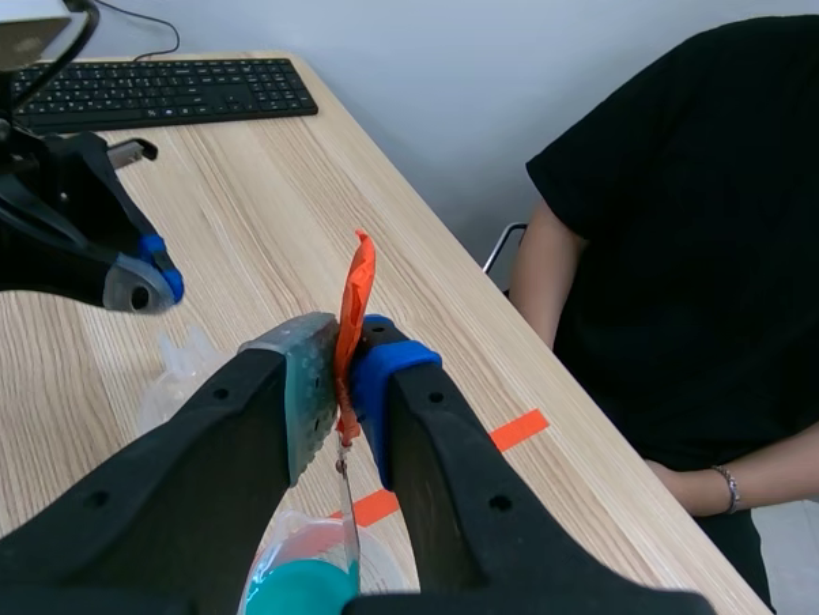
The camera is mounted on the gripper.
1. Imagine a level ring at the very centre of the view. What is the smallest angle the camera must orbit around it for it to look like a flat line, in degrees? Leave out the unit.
47
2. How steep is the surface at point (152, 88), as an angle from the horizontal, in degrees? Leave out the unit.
6
